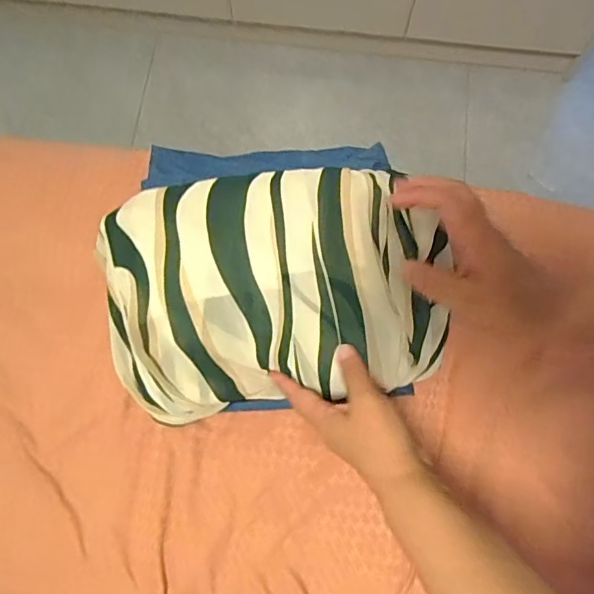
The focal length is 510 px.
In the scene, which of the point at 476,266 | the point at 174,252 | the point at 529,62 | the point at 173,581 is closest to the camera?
the point at 476,266

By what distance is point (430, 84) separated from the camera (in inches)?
53.91

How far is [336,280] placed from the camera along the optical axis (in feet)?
1.45

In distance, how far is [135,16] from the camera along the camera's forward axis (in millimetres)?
1314

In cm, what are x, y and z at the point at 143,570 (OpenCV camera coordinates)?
(-15.6, 27.8, 51.6)

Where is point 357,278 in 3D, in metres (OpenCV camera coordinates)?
(0.052, -0.016, 0.439)

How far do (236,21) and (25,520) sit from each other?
122.2 centimetres

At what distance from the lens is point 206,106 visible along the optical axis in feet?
3.98

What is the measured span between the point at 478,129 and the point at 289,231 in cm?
93.2

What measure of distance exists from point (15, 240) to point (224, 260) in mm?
331

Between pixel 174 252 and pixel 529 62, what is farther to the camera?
pixel 529 62

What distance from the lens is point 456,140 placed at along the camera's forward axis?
1.20 meters

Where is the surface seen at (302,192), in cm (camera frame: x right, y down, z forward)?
(0.5, -9.6, 46.6)

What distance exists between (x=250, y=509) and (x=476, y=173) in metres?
0.97

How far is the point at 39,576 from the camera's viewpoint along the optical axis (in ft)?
1.72

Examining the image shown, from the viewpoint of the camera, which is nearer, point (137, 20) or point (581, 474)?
point (581, 474)

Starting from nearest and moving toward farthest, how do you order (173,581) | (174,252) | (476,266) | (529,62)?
(476,266), (174,252), (173,581), (529,62)

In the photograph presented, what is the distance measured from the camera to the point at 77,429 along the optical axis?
21.89 inches

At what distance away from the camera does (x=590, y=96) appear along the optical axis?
1297 millimetres

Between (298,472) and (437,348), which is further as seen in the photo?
(298,472)

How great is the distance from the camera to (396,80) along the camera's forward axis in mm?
1363

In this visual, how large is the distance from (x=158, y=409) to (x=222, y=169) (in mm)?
270

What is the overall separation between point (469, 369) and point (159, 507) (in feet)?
1.19
